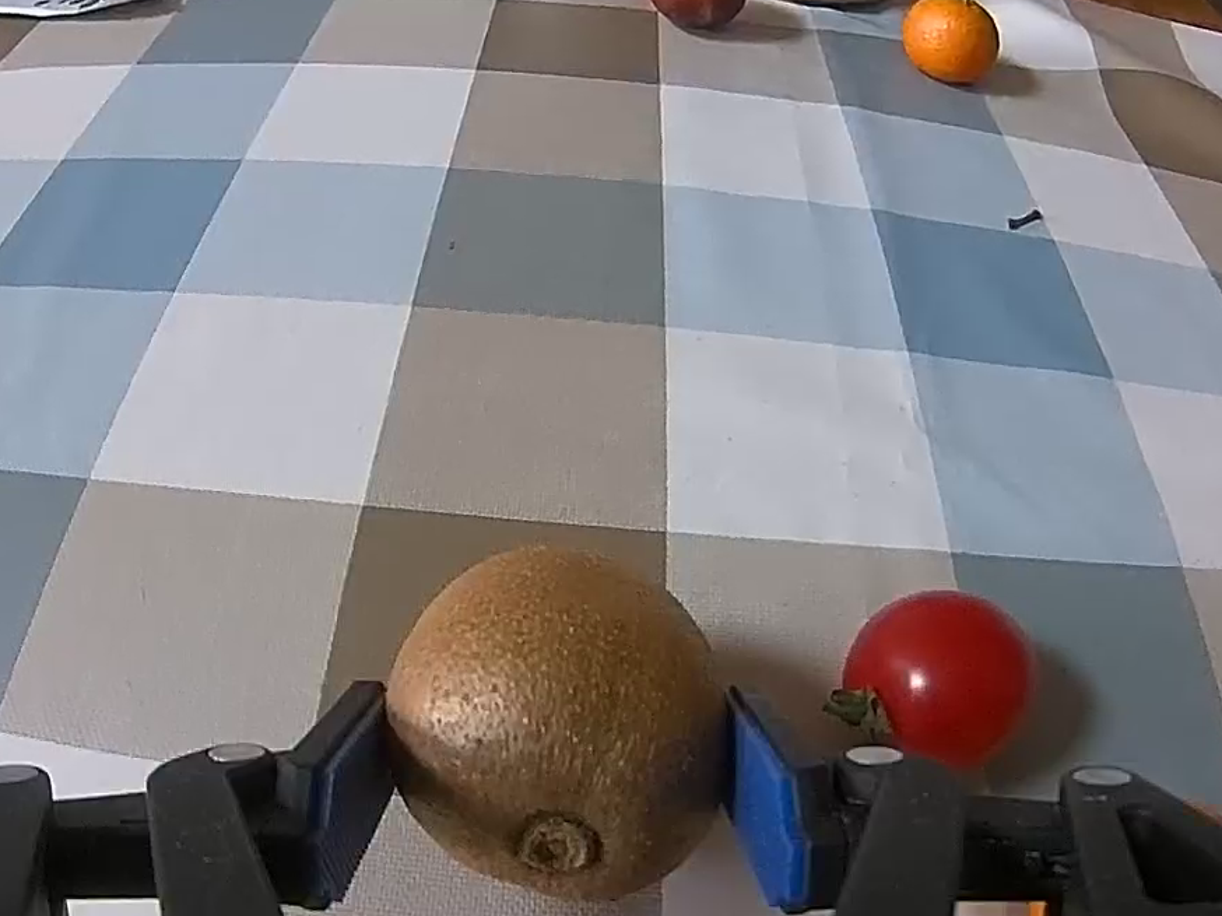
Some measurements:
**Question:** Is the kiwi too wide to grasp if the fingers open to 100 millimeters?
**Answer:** nope

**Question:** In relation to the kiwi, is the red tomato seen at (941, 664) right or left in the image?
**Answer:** right

